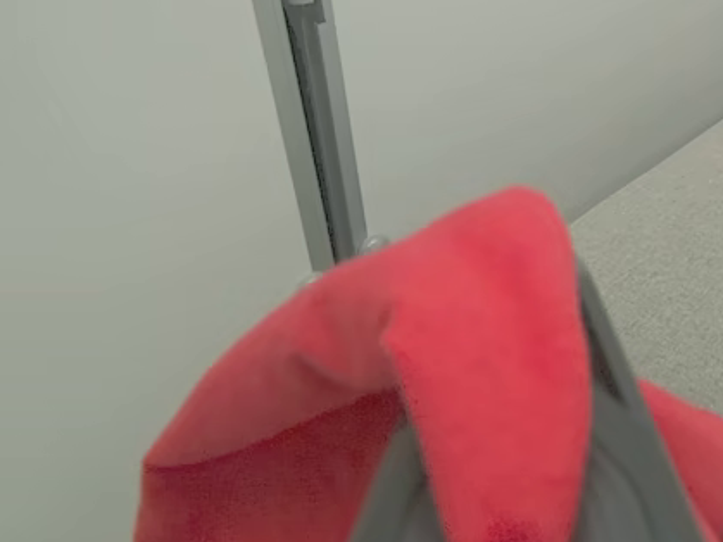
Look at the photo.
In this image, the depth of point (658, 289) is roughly 21 inches.
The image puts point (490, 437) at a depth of 3 inches.
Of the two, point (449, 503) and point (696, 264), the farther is point (696, 264).
